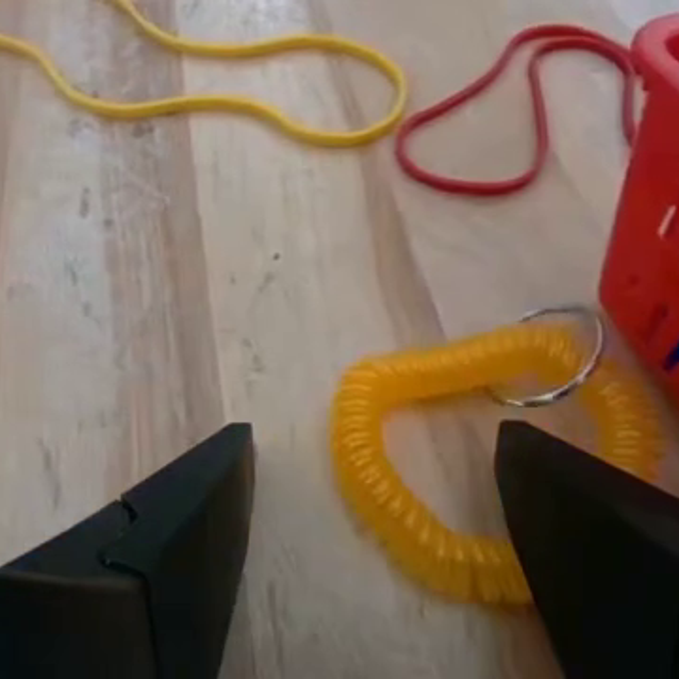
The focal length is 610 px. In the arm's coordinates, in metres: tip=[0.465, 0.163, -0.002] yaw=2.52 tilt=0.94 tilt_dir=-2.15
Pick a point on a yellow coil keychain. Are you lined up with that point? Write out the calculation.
Yellow coil keychain: pixel (463, 481)
Where the gripper would land if lowered straight down: (373, 445)
Error right in the picture ≈ 0.015 m
Error up in the picture ≈ -0.008 m
Picture right, in the arm's axes = (cos(yaw), sin(yaw)) = (cos(2.52), sin(2.52)) = (-0.813, 0.582)
Picture up, in the arm's axes = (-sin(yaw), cos(yaw)) = (-0.582, -0.813)
Move = error right × picture right + error up × picture up = 0.015 × (-0.813, 0.582) + (-0.008) × (-0.582, -0.813) = (-0.008, 0.015) m
New position = tip + move = (0.465, 0.163) + (-0.008, 0.015) = (0.457, 0.178) m
Length of the move = √((-0.008)² + 0.015²) = 0.017 m
Lined up (within 0.02 m)? 0.017 < 0.02, so yes
